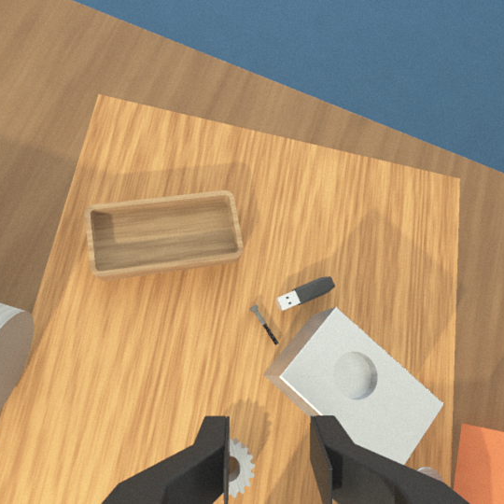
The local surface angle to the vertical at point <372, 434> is 90°.
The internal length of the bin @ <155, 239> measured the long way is 3 inches.
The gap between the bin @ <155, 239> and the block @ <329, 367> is 2 inches.
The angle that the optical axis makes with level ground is 72°.
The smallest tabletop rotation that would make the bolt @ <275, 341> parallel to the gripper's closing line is 57°.
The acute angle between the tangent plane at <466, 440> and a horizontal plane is 90°.
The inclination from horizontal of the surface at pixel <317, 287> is 0°.
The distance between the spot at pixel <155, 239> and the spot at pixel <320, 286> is 4 inches.
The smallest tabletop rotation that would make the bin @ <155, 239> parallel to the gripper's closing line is 10°.
